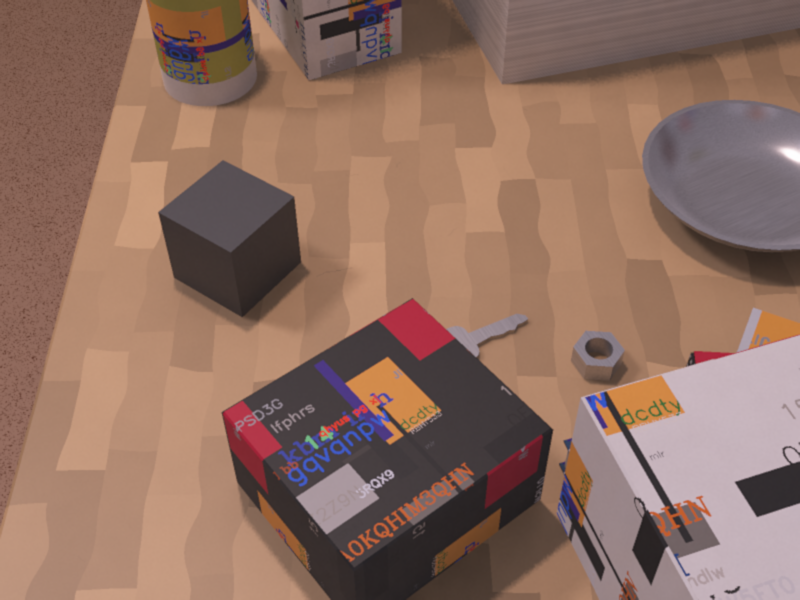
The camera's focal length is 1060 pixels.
**Question:** Is the bowl near <730, 172> more than 42 in from where the picture was taken? Reply YES or NO.
**Answer:** NO

**Question:** depth of the cube near <231, 237> relative to the box near <388, 456>, how much more
I need it in inches. Digits only.
**Answer:** 3.3

**Question:** Tell me the distance between the camera and the nut near <601, 346>. I need it in inches. Digits only.
**Answer:** 18.4

